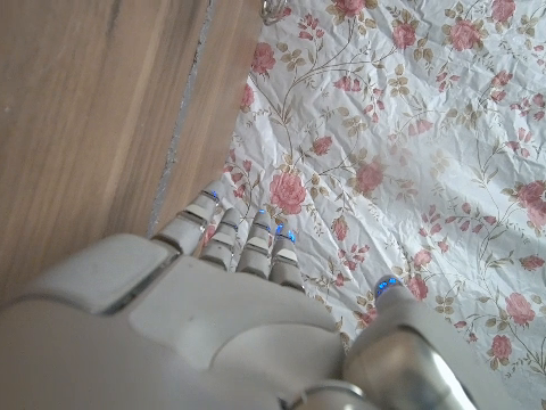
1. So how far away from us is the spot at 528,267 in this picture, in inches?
21.2 in.
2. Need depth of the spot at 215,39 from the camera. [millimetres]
Maybe 307 mm.
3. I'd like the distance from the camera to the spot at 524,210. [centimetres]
It's 54.2 cm away.
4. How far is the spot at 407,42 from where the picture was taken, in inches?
Maybe 21.0 in.
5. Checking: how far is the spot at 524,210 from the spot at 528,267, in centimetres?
Somewhere around 11.3 cm.
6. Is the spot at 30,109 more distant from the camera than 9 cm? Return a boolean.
True
